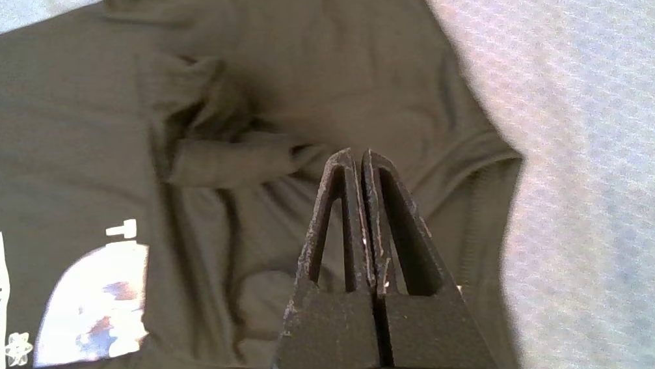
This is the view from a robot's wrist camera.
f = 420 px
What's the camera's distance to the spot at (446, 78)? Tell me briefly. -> It's 246 mm away.
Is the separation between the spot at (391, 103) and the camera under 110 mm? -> no
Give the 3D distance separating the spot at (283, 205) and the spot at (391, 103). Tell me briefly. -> Estimated: 90 mm.
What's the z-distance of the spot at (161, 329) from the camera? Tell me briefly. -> Somewhere near 255 mm.
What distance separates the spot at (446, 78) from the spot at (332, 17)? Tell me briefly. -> It comes to 81 mm.
